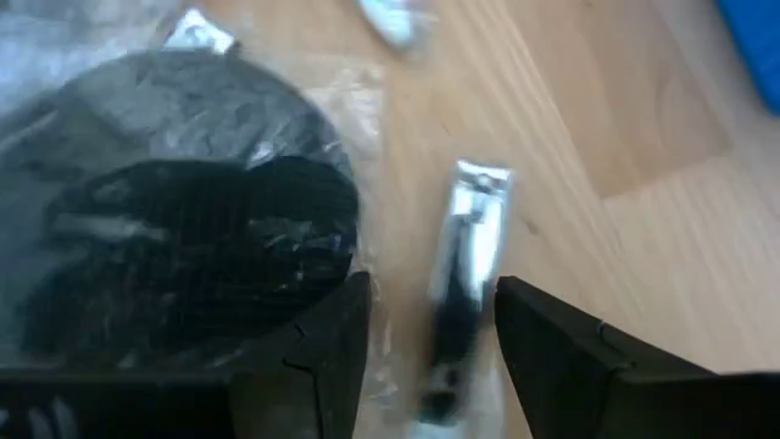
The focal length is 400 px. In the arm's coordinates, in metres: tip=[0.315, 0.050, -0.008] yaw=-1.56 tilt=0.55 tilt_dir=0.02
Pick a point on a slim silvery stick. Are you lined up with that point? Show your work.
Slim silvery stick: pixel (467, 264)
Where the gripper would land: (430, 289)
Gap right in the image ≈ 0.009 m
Gap up in the image ≈ 0.006 m
Image right, in the arm's axes = (cos(yaw), sin(yaw)) = (cos(-1.56), sin(-1.56)) = (0.011, -1.000)
Image up, in the arm's axes = (-sin(yaw), cos(yaw)) = (1.000, 0.011)
Move = gap right * image right + gap up * image up = 0.009 * (0.011, -1.000) + 0.006 * (1.000, 0.011) = (0.006, -0.009) m
Goal = tip + move = (0.315, 0.050) + (0.006, -0.009) = (0.321, 0.041) m
Length of the move = sqrt(0.006^2 + (-0.009)^2) = 0.011 m
Lined up (within 0.02 m)? 0.011 < 0.02, so yes
